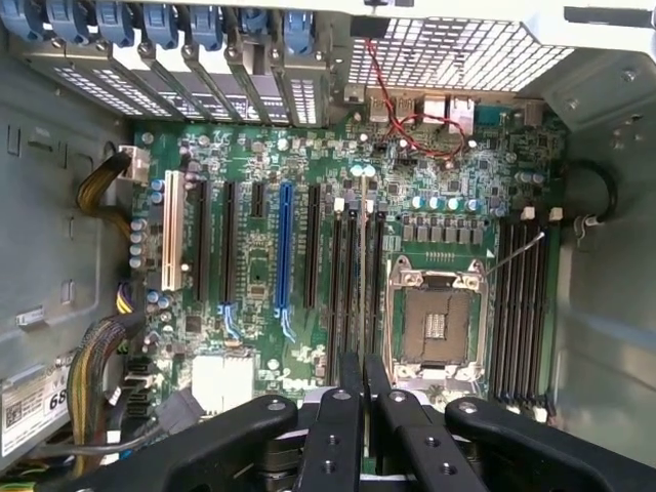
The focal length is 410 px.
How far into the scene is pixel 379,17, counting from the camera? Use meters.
0.152 m
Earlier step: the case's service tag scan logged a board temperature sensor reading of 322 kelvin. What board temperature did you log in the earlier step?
The logged board temperature was 322 kelvin.
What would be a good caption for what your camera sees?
A robot gripper reaches into an open computer case with its circuit board exposed.
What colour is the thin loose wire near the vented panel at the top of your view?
Red
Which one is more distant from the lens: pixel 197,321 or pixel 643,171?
pixel 197,321
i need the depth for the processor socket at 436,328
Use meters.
0.301 m
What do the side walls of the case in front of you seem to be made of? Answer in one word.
Metal
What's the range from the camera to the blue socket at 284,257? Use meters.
0.290 m
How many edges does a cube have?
Twelve edges
